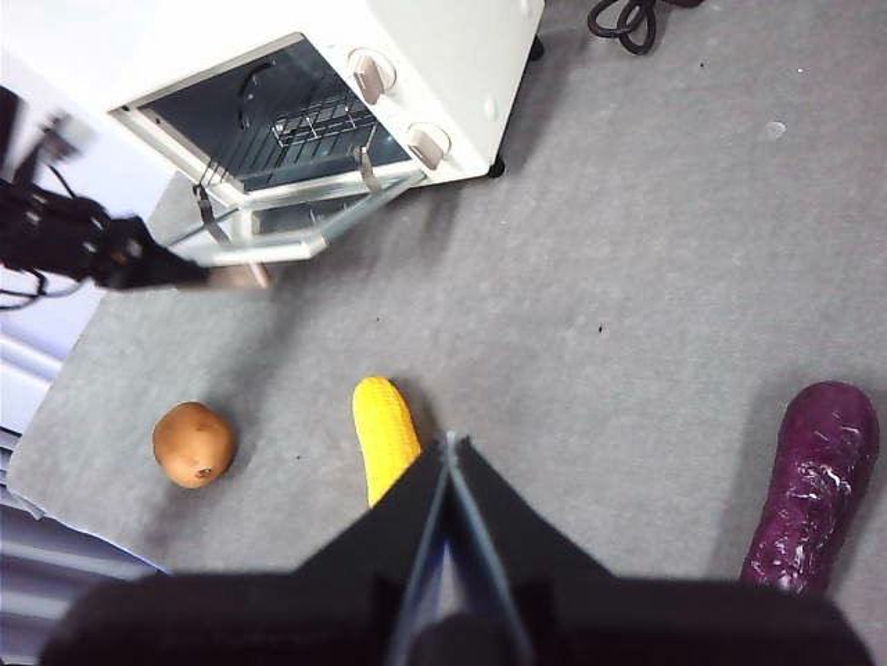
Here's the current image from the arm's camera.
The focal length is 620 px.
What is the distance that the fingertips are from the corn cob? Tell me briefly.
=> The distance separating the corn cob from the fingertips is 323 millimetres.
What is the distance that the fingertips are from the open oven? Tell me briefly.
=> The distance separating the open oven from the fingertips is 383 millimetres.
What is the distance that the fingertips are from the dark purple vegetable? Tell me briefly.
=> The distance separating the dark purple vegetable from the fingertips is 227 millimetres.
